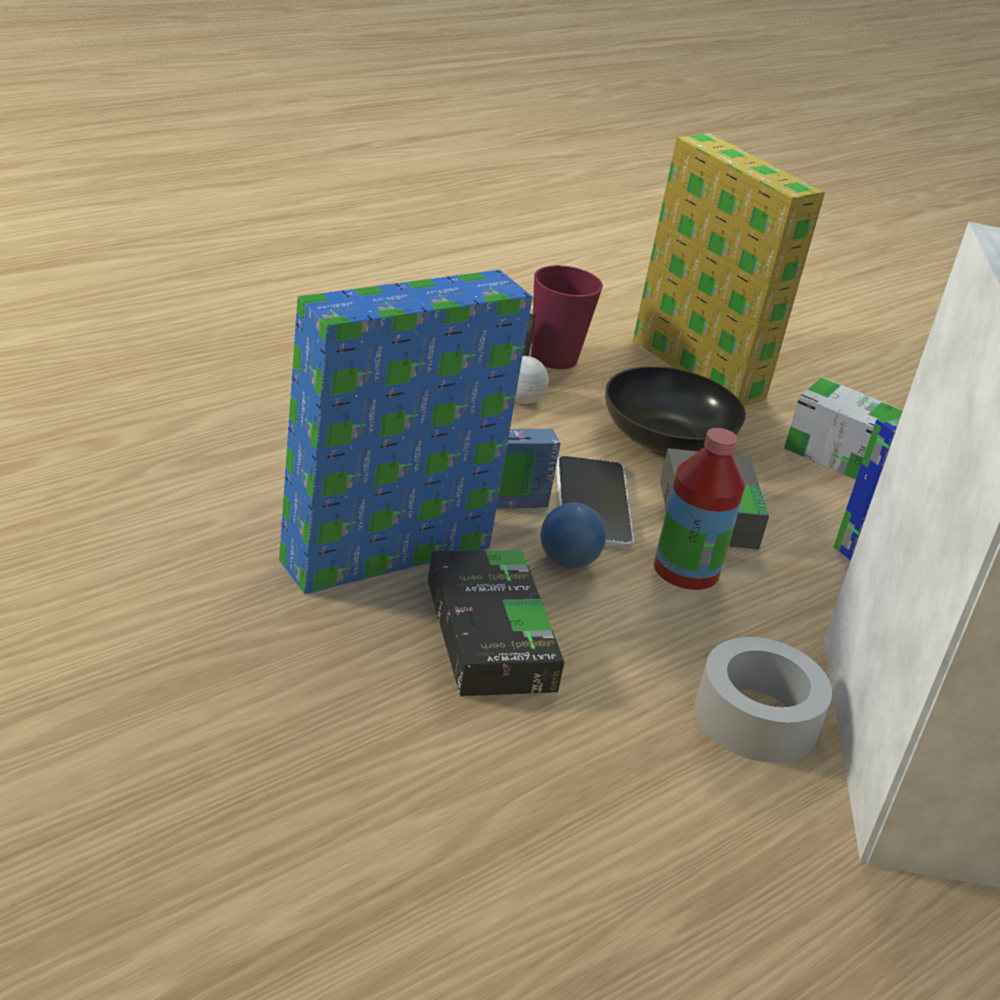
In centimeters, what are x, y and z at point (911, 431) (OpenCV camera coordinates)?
(35.4, -5.9, 122.2)

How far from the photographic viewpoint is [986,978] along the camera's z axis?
1078mm

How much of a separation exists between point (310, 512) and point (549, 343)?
57.0 cm

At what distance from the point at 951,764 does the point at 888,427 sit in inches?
17.68

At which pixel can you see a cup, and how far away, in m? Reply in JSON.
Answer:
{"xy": [562, 313], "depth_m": 1.738}

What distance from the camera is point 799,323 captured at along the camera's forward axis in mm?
2010

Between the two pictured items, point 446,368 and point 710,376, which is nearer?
point 446,368

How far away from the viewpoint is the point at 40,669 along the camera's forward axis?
1209 millimetres

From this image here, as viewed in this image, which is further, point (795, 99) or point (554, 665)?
point (795, 99)

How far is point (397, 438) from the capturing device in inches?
51.12

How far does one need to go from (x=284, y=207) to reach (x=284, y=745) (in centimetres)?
112.0

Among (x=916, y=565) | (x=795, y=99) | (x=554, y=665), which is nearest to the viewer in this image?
(x=916, y=565)

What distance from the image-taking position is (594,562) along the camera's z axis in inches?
57.30

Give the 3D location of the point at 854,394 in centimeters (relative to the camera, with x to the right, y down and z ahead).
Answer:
(42.2, -12.6, 168.9)

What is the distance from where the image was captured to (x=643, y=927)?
3.515ft

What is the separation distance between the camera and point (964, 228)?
2.426 m

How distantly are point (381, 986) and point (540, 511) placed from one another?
63.2 centimetres

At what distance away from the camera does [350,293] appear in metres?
1.243
